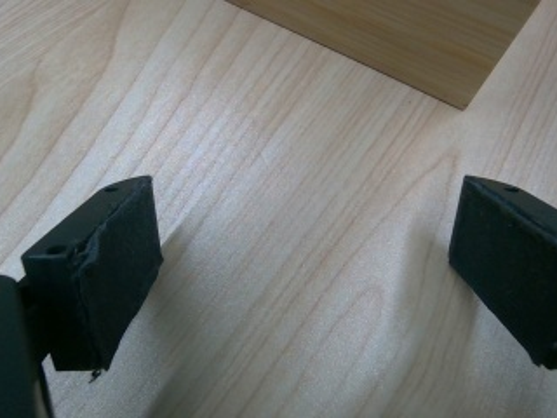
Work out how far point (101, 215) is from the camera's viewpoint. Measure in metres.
0.07
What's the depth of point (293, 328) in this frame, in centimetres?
9
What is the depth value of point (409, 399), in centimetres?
9
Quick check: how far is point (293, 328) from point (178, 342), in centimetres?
3
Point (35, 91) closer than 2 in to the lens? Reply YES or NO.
NO.
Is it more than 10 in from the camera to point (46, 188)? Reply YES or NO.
NO.
